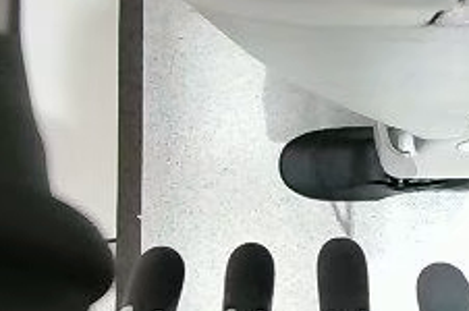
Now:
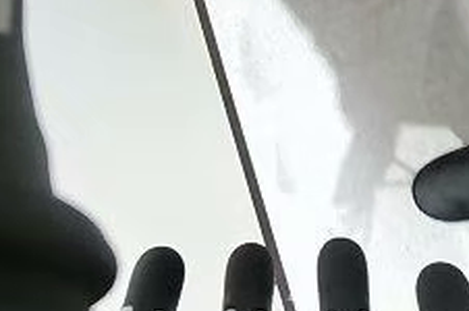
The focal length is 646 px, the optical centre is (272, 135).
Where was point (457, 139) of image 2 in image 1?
[334, 120]
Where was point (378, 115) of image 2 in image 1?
[270, 74]
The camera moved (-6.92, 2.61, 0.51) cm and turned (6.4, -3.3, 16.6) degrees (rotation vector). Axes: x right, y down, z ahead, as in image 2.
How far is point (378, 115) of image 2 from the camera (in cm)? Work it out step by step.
Match in image 1: (270, 74)
Lens distortion: small
Without the rotation = (270, 74) rotated by (-6.4, 3.3, -16.6) degrees = (300, 143)
Disparity in x = 300 - 378 = -78 px
Pixels from centre = 300 - 272 = 28 px
Depth = (focal length × move right - pixels from centre × move ahead) / disparity = (646 × (-6.92) - 28 × 0.51) / (-78) = (-4470.32 - 14.28) / (-78) = -4484.6 / (-78) = 57.5 cm
